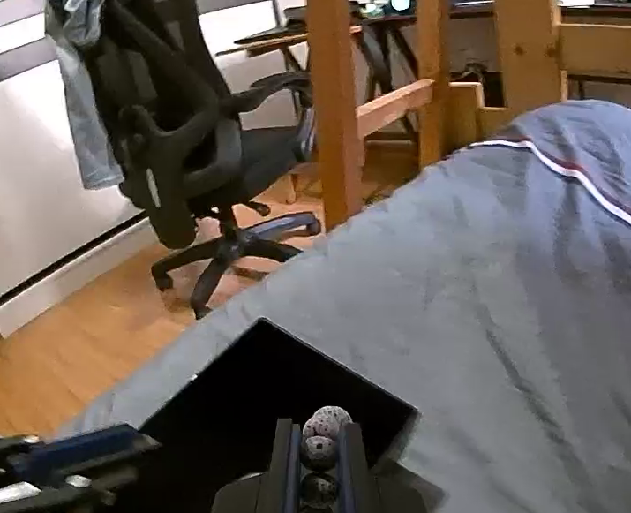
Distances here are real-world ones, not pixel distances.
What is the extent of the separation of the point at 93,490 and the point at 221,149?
1285 mm

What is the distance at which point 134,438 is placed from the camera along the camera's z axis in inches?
8.47

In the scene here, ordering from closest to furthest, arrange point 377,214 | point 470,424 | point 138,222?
point 470,424 < point 377,214 < point 138,222

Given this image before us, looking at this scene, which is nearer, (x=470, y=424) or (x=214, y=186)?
(x=470, y=424)

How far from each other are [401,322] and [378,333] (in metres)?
0.02

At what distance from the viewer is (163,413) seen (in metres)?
0.29

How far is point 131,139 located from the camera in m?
1.39

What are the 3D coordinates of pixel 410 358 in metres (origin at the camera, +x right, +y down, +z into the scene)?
(0.070, 0.073, 0.390)

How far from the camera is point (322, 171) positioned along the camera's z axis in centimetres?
72.9

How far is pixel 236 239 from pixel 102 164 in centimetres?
51.0

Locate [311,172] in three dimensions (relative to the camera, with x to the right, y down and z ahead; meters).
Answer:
(-0.017, -0.390, 2.523)

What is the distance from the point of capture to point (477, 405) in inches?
13.72

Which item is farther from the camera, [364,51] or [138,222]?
[138,222]

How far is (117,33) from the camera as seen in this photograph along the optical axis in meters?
1.24

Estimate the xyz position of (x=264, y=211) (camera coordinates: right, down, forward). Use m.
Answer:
(-0.152, -0.135, 1.622)

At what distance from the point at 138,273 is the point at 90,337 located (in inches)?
15.84

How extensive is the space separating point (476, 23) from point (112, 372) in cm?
169.8

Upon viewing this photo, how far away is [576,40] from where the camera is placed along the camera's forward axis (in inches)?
27.86

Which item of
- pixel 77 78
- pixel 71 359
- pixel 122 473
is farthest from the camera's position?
pixel 71 359

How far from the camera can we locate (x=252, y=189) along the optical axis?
149.0 centimetres

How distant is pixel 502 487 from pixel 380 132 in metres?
2.21

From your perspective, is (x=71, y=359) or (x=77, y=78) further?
(x=71, y=359)

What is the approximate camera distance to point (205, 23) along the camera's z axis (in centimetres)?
231.4
